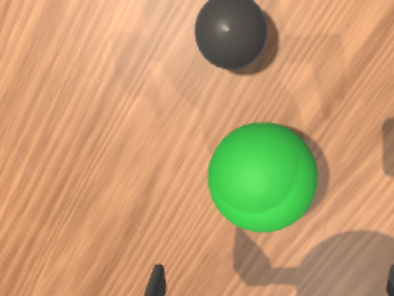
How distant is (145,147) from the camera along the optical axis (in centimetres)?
27.2

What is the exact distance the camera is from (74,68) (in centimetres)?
26.9

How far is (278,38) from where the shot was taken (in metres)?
0.239

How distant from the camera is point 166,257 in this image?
288 mm

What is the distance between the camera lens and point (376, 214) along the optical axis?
0.251m

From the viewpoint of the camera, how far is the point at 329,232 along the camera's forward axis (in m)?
0.260

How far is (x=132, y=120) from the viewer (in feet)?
0.885

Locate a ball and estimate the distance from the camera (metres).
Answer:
(263, 176), 0.194 metres

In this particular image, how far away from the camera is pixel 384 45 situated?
22.8 cm
